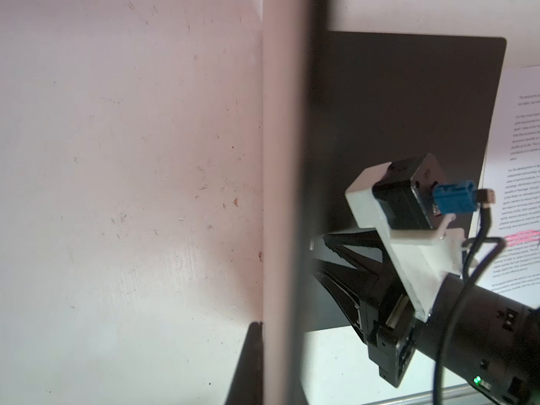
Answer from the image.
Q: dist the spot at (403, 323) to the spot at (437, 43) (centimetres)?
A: Around 24.7cm.
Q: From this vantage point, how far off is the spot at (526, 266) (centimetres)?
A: Around 36.4cm.
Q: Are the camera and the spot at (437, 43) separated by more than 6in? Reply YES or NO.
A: YES.
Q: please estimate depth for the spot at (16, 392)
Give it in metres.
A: Around 0.268m.
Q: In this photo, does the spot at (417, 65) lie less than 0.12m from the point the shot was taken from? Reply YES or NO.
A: NO.
